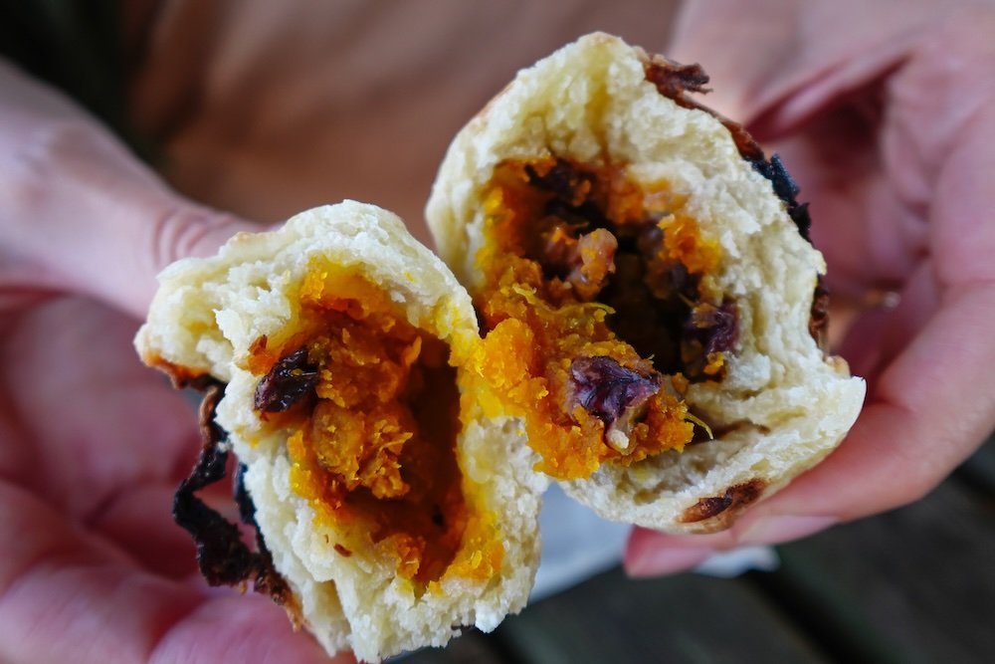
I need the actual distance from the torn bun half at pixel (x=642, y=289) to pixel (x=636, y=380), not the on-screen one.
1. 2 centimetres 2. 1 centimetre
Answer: 1
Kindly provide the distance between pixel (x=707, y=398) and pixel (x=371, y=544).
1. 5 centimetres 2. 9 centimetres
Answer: 1
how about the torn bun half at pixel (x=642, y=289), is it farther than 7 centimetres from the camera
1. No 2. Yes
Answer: 2
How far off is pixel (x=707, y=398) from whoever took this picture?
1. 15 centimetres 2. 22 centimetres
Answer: 1
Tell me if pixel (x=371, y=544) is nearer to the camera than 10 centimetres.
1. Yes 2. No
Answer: 2
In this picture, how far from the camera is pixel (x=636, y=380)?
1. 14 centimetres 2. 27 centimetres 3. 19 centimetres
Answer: 1
